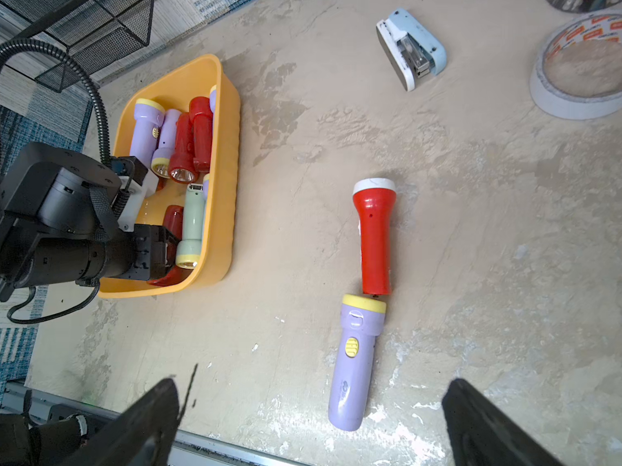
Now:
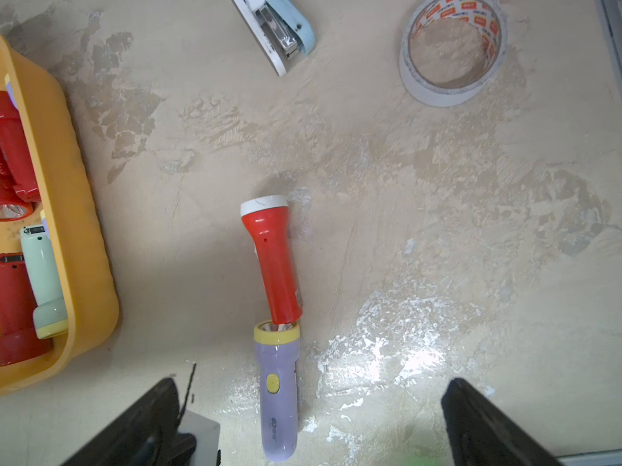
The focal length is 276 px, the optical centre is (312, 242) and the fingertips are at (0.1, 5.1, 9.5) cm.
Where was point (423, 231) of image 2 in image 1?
[539, 239]
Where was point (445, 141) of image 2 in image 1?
[577, 152]
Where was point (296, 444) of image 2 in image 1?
[360, 426]
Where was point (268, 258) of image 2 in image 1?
[370, 231]
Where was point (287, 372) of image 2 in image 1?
[366, 342]
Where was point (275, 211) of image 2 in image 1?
[385, 192]
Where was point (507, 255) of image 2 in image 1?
out of view
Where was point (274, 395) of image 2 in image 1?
[350, 359]
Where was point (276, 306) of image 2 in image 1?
[368, 276]
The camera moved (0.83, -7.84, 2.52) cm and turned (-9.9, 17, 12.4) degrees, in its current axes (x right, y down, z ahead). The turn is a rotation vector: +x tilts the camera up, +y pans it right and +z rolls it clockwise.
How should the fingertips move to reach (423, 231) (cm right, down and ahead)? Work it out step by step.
Match in image 1: (539, 239)
Lens distortion: small
Corrected for the turn = (539, 239) rotated by (9.9, -17, -12.4) degrees = (421, 161)
Parallax in y = 161 − 231 = -70 px
Pixels from centre = 161 − 242 = -81 px
Depth = (focal length × move down − pixels from centre × move ahead) / parallax = (276 × (-7.84) − (-81) × 2.52) / (-70) = (-2163.84 − (-204.12)) / (-70) = -1959.72 / (-70) = 28.0 cm
Right of the camera = (x − centre x) × depth / focal length = (423 − 312) × 28.0 / 276 = 11.3 cm
Down from the camera = (y − centre y) × depth / focal length = (231 − 242) × 28.0 / 276 = -1.1 cm
From the fingertips = (right, down, depth) − fingertips = (11.3, -1.1, 28.0) − (0.1, 5.1, 9.5) = (11.2, -6.2, 18.5) cm
Between the fingers? no
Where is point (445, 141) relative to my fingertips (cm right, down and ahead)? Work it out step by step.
Match in image 1: (577, 152)
Lens distortion: small
Corrected for the turn = (577, 152) rotated by (9.9, -17, -12.4) degrees = (440, 78)
Parallax in y = 78 − 141 = -63 px
Pixels from centre = 78 − 242 = -164 px
Depth = (focal length × move down − pixels from centre × move ahead) / parallax = (276 × (-7.84) − (-164) × 2.52) / (-63) = (-2163.84 − (-413.28)) / (-63) = -1750.56 / (-63) = 27.8 cm
Right of the camera ≈ 13.4 cm
Down from the camera ≈ -9.4 cm
From the fingertips = (right, down, depth) − fingertips = (13.4, -9.4, 27.8) − (0.1, 5.1, 9.5) = (13.3, -14.5, 18.3) cm
Between the fingers? no
